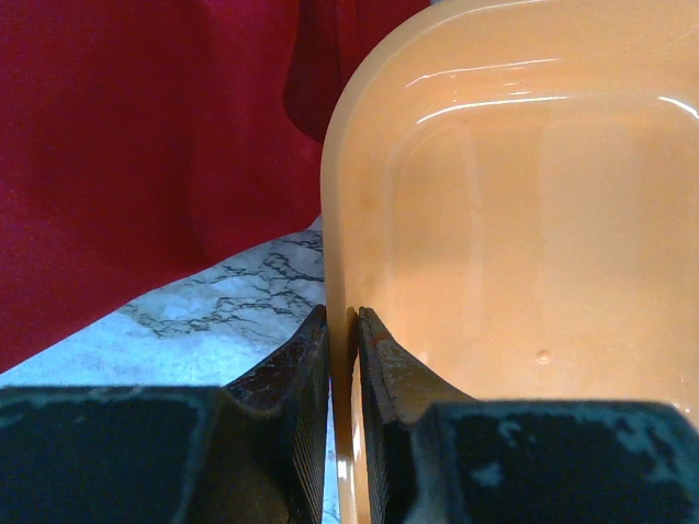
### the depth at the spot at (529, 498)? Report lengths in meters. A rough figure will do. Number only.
0.03

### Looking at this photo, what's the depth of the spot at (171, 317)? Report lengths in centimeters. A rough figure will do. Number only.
20

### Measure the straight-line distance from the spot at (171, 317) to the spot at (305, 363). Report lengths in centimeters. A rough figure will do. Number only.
13

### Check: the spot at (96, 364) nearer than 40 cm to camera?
yes

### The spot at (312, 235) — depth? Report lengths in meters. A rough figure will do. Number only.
0.19

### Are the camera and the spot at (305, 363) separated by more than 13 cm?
no

